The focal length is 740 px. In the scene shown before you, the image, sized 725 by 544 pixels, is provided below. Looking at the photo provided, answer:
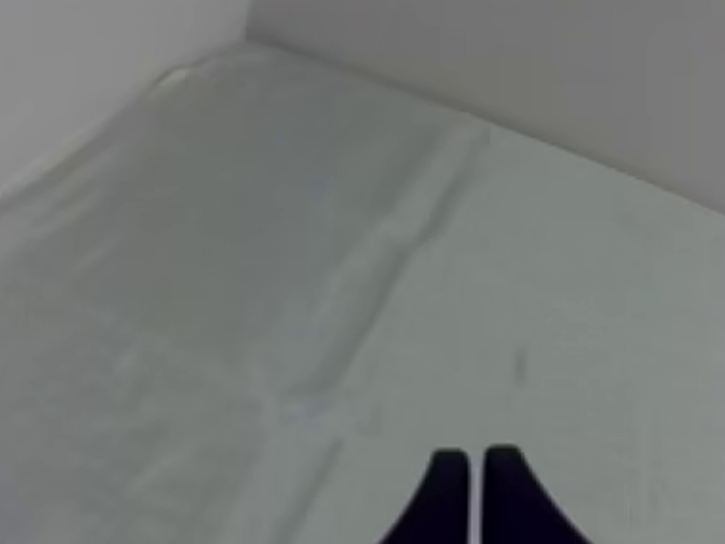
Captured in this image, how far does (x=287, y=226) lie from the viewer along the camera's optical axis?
482 mm

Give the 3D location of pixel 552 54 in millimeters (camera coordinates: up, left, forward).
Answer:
(194, -164, 617)

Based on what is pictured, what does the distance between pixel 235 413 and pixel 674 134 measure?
1.536 ft

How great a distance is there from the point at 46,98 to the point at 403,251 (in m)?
0.274

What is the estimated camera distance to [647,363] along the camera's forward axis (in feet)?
1.437

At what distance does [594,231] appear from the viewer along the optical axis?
0.548 m

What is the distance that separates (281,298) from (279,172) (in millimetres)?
137

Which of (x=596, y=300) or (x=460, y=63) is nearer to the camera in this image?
(x=596, y=300)

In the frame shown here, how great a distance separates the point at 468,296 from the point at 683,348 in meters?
0.152

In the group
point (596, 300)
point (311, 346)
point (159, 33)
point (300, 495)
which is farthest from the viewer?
point (159, 33)

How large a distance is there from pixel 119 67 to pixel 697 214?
0.505m

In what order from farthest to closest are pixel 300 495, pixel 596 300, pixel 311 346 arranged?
pixel 596 300, pixel 311 346, pixel 300 495

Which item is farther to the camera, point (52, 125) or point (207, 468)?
point (52, 125)

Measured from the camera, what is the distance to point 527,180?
0.583 meters

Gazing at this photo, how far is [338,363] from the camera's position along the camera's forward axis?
0.392 metres

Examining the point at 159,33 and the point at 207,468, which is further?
the point at 159,33

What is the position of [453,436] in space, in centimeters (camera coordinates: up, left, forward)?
(-8.3, -4.5, 36.6)

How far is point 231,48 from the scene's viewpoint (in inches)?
26.77

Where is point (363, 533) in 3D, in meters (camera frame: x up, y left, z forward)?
(-0.114, 0.001, 0.310)

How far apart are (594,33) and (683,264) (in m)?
0.217

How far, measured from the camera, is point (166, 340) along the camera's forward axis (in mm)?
385

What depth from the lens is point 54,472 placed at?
307mm

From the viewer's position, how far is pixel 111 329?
384 millimetres
